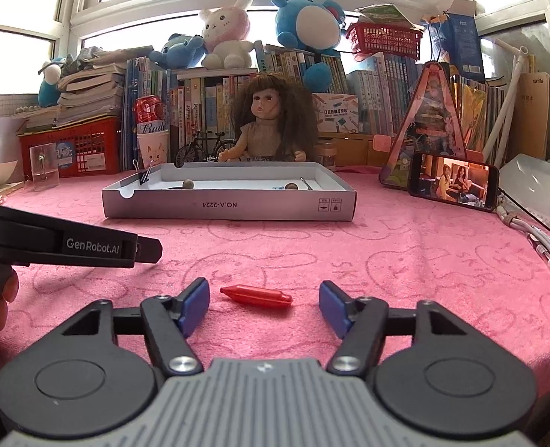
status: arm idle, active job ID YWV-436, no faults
Of the surface at column 155, row 9 and the red capsule at pixel column 256, row 296, which lies nearer to the camera? the red capsule at pixel column 256, row 296
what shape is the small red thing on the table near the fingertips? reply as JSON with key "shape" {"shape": "oval"}
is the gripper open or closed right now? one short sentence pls The gripper is open.
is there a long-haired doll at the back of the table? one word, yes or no Yes
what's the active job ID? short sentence The active job ID is YWV-436.
